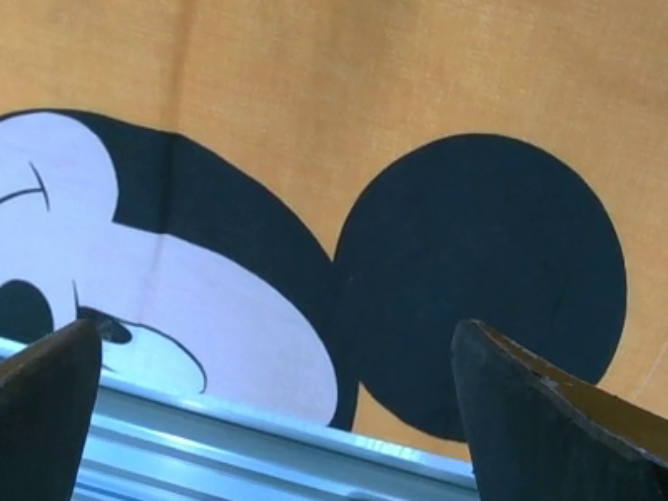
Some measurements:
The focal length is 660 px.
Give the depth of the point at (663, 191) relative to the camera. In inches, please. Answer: The camera is 10.7 inches from the point at (663, 191).
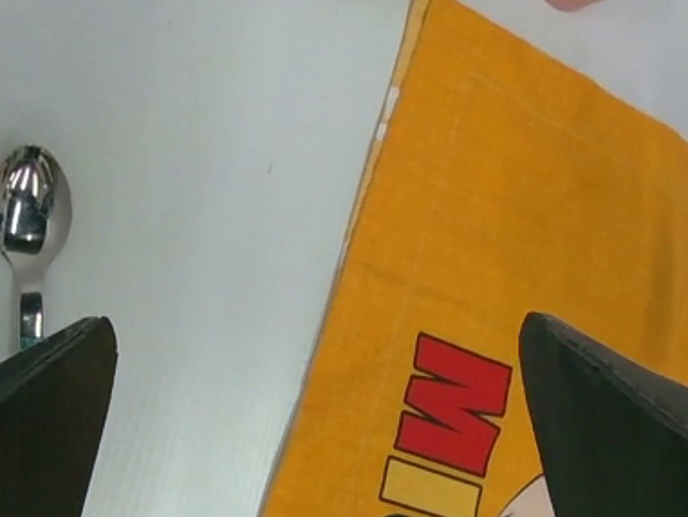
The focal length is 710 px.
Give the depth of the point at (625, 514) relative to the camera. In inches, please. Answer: The camera is 4.0 inches from the point at (625, 514).
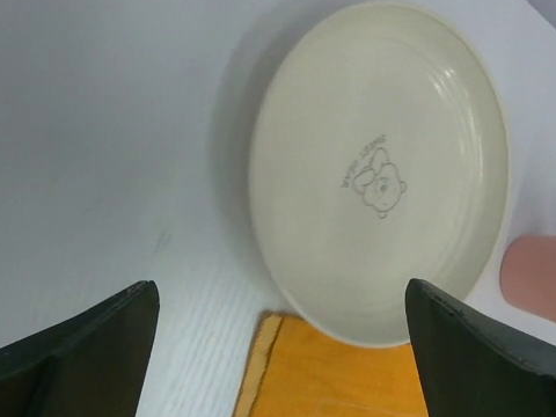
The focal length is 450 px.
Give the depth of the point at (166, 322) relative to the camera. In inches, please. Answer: The camera is 8.9 inches from the point at (166, 322).
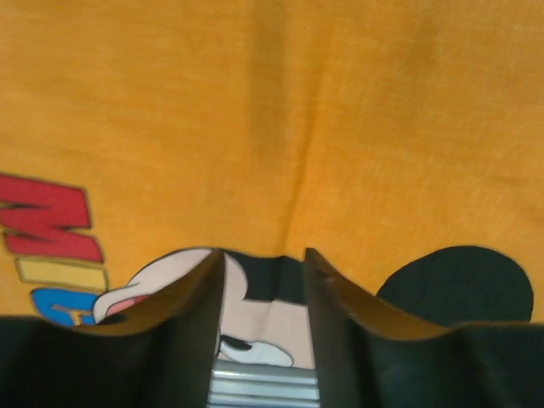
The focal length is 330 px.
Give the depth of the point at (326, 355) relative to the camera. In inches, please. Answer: The camera is 3.6 inches from the point at (326, 355).
